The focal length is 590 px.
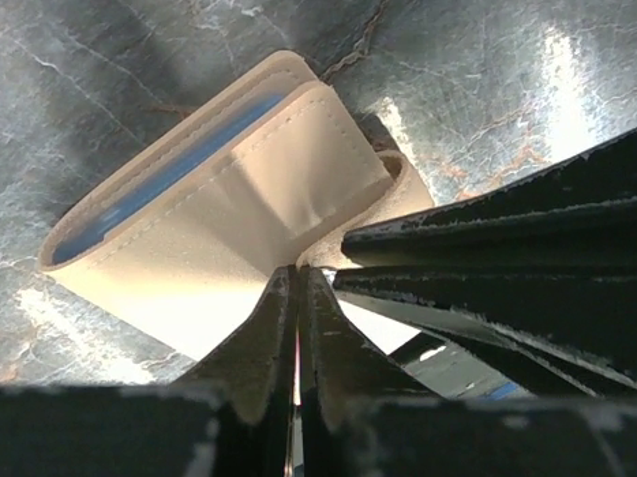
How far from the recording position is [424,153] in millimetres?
163

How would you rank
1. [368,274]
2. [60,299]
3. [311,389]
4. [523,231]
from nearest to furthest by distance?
[311,389], [523,231], [368,274], [60,299]

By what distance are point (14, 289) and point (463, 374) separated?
18.6 centimetres

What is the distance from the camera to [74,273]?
0.135 meters

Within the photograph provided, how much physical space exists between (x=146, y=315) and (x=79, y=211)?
0.032 metres

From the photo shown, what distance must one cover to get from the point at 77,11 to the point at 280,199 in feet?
0.191

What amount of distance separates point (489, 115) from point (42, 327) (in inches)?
5.37

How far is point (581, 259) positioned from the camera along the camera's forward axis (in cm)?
10.0

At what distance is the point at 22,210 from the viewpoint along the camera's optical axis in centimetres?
13.5

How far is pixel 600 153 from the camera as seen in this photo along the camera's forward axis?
9.4cm

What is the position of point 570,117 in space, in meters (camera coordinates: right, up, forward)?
(0.073, 0.035, 0.171)

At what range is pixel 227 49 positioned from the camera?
12.4 centimetres

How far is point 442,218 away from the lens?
116mm

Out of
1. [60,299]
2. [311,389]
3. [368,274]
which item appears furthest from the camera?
[60,299]

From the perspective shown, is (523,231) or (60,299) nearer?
(523,231)

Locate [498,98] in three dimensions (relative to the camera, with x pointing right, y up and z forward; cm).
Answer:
(4.8, 3.8, 15.8)

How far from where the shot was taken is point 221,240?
140mm

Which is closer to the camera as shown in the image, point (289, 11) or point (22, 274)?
point (289, 11)

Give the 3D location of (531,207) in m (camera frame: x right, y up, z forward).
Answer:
(0.036, 0.005, 0.101)

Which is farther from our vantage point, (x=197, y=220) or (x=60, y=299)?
(x=60, y=299)

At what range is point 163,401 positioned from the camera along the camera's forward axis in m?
0.033

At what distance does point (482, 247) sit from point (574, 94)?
7.9 centimetres
